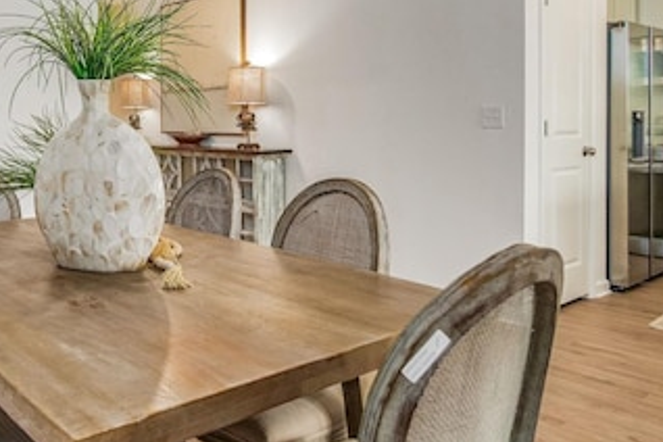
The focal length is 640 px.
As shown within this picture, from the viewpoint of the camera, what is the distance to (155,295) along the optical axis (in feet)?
4.64

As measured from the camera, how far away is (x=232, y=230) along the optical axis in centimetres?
220

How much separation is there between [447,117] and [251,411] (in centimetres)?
330

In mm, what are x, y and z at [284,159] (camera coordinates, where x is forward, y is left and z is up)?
(5055, 384, 492)

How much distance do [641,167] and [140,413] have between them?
184 inches

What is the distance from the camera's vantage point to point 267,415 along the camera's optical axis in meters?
1.53

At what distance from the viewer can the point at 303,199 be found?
2045 millimetres

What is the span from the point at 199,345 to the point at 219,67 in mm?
4691

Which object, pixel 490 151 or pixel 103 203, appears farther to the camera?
pixel 490 151

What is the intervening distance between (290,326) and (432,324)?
0.52 metres

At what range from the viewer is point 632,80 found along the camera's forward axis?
15.0 ft

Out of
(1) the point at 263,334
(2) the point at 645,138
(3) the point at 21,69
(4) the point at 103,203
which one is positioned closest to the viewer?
(1) the point at 263,334

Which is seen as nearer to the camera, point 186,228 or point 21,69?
point 186,228

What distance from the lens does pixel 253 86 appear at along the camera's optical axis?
16.2 feet

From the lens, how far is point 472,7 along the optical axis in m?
3.87

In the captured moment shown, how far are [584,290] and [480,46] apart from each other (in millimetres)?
1742

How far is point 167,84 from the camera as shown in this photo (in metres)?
1.78

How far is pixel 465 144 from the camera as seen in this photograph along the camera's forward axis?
4.01 metres

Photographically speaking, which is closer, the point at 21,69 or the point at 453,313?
the point at 453,313

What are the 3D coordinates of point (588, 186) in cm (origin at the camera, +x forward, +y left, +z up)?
(445, -162, 25)

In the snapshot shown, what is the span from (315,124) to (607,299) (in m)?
2.23

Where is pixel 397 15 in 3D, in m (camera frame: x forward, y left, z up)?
(4.22, -0.42, 1.36)

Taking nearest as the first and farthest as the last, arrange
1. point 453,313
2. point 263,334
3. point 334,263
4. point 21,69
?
point 453,313
point 263,334
point 334,263
point 21,69
